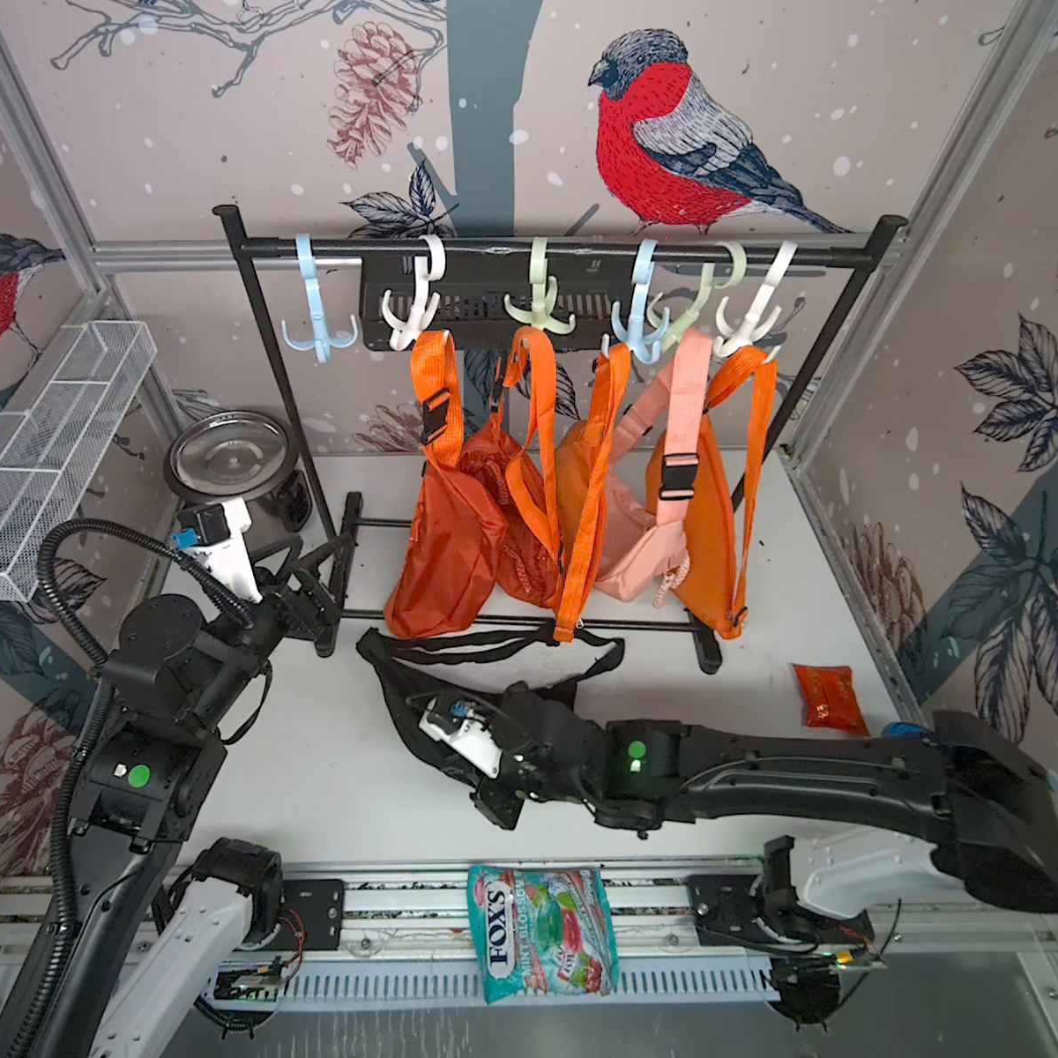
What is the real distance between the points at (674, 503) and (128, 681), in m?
0.639
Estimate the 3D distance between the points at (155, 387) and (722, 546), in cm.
96.3
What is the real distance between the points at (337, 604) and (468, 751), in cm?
20.3
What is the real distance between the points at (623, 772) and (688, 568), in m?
0.432
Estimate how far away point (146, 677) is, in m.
0.431
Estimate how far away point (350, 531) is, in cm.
109.8
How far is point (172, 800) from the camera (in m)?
0.452
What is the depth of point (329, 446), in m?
1.272
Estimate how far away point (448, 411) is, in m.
0.759
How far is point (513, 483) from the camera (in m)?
0.812
